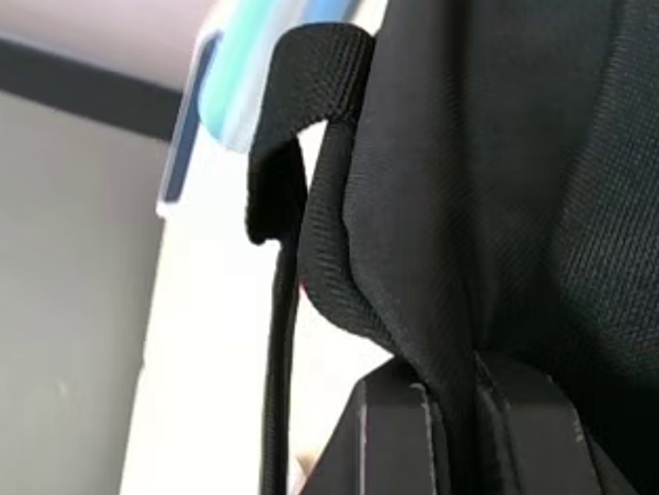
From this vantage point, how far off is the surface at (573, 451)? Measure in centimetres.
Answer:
7.0
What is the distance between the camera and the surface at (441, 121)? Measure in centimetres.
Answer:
11.6
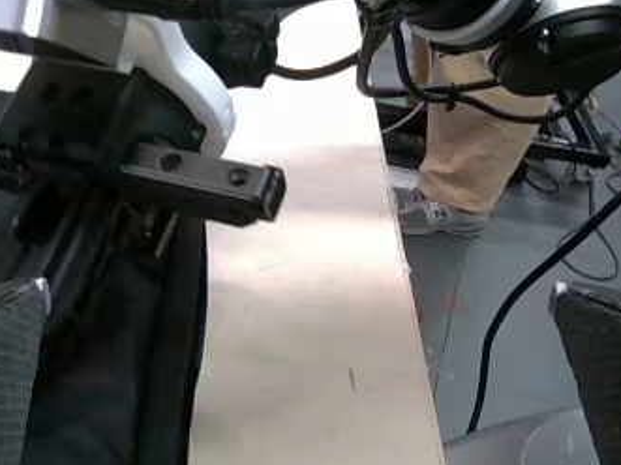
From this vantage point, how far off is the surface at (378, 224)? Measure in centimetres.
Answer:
36.0
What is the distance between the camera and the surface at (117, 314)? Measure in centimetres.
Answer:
24.9
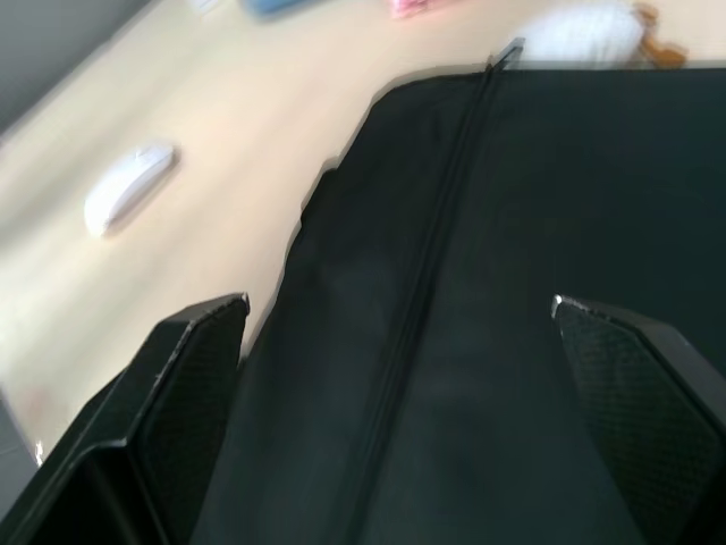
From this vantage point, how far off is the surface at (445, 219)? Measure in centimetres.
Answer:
24.2
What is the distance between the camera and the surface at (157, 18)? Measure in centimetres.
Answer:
73.0
